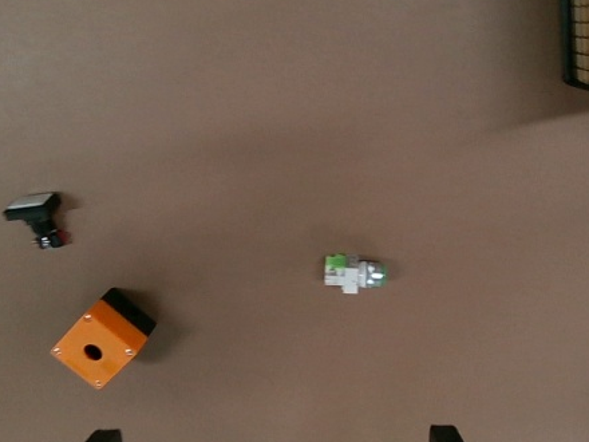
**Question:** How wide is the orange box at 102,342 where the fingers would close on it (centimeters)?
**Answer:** 9.9 cm, roughly.

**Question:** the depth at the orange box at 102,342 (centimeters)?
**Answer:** Looks like 57.2 cm.

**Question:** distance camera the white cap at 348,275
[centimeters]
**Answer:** About 54.4 cm from the camera.

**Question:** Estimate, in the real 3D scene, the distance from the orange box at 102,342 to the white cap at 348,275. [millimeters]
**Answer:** 282 mm

